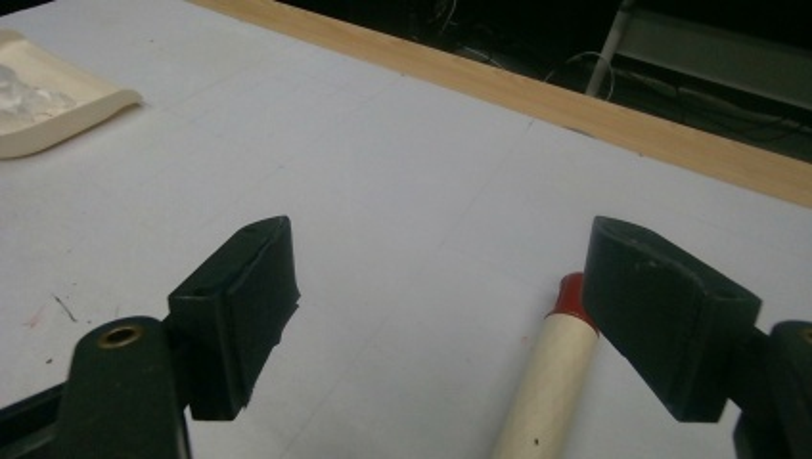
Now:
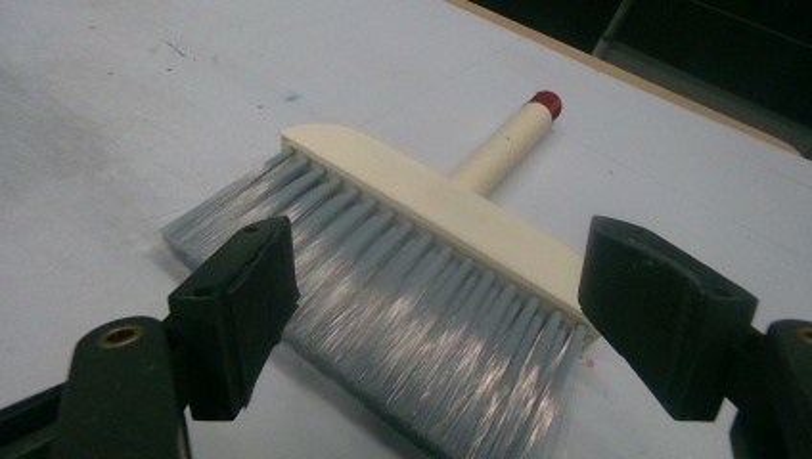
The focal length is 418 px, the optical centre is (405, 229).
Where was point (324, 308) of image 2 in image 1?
out of view
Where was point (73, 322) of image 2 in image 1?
out of view
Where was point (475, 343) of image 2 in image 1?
out of view
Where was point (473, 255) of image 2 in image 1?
out of view
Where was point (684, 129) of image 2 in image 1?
[786, 245]
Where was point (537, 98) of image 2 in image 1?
[569, 290]
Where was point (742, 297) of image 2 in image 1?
on the gripper
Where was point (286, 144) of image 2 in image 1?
out of view
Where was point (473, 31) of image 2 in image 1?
[468, 130]
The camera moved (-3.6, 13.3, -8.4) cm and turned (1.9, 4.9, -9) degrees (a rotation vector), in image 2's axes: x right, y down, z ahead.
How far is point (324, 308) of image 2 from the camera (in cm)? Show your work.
Match in image 1: out of view, so can't triangulate
Depth: about 14.7 cm
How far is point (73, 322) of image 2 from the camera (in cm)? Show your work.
Match in image 1: out of view, so can't triangulate
Depth: about 13.7 cm
